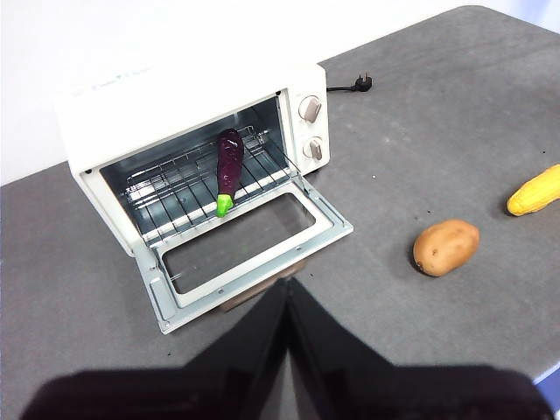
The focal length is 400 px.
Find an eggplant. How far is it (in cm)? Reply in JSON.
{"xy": [229, 167], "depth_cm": 58.1}
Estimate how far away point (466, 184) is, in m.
0.653
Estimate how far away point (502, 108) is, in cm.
77.0
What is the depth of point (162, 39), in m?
0.787
